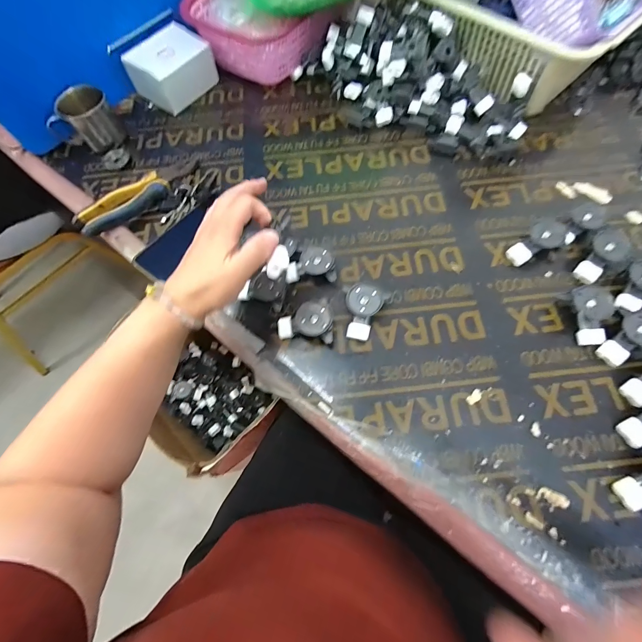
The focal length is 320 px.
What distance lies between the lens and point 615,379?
1.175 ft

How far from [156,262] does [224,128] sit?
10.79 inches

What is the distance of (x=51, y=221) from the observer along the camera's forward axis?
84.1 centimetres

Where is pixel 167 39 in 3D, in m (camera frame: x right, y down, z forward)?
(-0.264, -0.484, 0.543)

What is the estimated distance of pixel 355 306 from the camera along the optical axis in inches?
15.11

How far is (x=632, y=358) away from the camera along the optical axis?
1.176 ft

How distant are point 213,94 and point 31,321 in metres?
1.18

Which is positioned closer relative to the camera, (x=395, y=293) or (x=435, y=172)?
(x=395, y=293)

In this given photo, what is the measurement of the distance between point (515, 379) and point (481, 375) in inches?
1.43

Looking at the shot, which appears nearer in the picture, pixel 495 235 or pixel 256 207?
pixel 256 207

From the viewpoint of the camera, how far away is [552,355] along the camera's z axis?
0.37 m

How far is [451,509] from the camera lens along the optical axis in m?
0.32

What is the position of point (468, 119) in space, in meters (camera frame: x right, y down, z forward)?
(0.240, -0.328, 0.515)

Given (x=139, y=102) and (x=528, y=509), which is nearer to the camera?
(x=528, y=509)

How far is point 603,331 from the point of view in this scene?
1.204 ft

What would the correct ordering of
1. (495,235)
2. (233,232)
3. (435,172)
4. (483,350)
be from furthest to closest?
1. (435,172)
2. (495,235)
3. (483,350)
4. (233,232)

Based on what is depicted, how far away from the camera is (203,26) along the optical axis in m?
0.54

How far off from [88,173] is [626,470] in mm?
811

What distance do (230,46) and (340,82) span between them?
20.3cm

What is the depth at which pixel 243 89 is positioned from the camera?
59.0 cm

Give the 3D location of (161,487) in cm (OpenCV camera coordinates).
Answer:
(-48.4, 50.6, 96.0)

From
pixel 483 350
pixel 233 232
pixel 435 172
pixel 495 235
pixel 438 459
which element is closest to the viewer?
pixel 233 232

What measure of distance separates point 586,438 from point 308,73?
706mm
